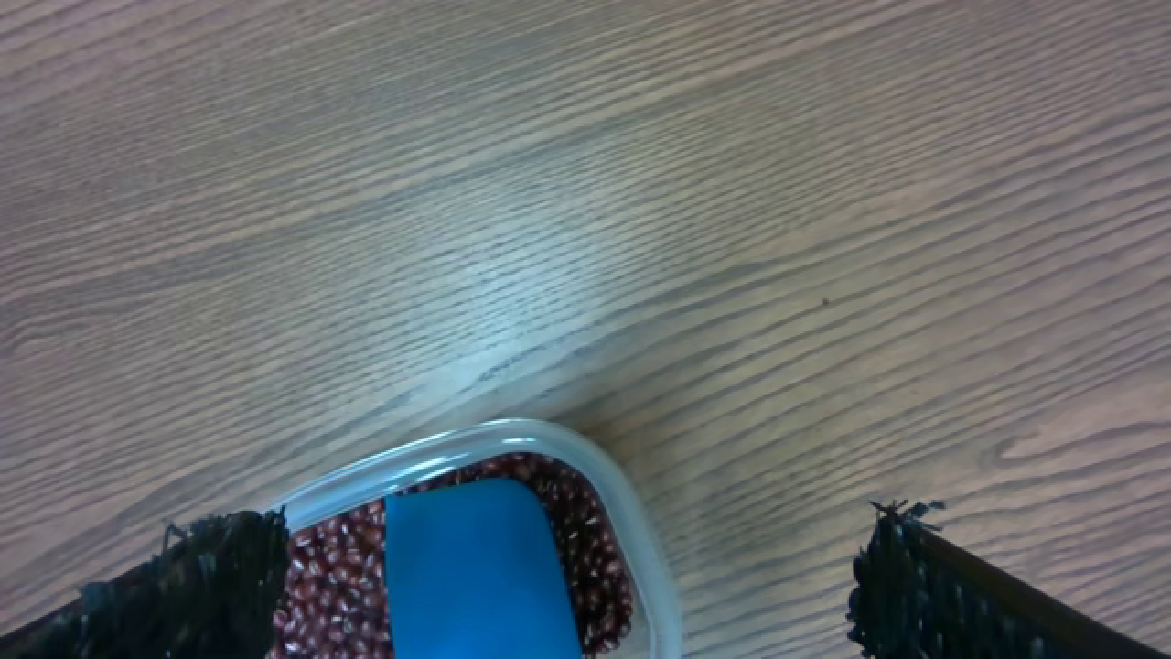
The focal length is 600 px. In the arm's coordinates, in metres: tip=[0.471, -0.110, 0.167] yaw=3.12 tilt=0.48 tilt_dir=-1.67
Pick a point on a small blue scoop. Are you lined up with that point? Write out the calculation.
Small blue scoop: pixel (478, 588)
Where the gripper would land: (569, 448)
Gap right in the image ≈ -0.025 m
Gap up in the image ≈ -0.035 m
Image right, in the arm's axes = (cos(yaw), sin(yaw)) = (cos(3.12), sin(3.12)) = (-1.000, 0.022)
Image up, in the arm's axes = (-sin(yaw), cos(yaw)) = (-0.022, -1.000)
Move = gap right × image right + gap up × image up = -0.025 × (-1.000, 0.022) + (-0.035) × (-0.022, -1.000) = (0.026, 0.034) m
Target = tip + move = (0.471, -0.110) + (0.026, 0.034) = (0.497, -0.076) m
Distance to move = √(0.026² + 0.034²) = 0.043 m
Lined up (within 0.02 m)? 0.043 ≥ 0.02, so no
